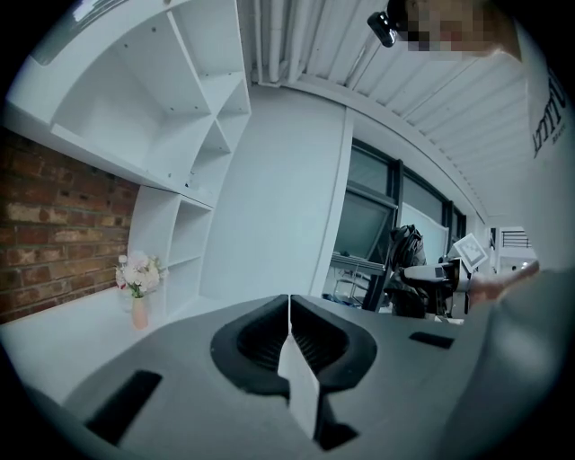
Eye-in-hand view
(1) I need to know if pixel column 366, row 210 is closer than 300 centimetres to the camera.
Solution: Yes
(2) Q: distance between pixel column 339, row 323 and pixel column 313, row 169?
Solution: Around 1.108 metres.
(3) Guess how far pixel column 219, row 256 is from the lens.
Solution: That's 0.908 metres.
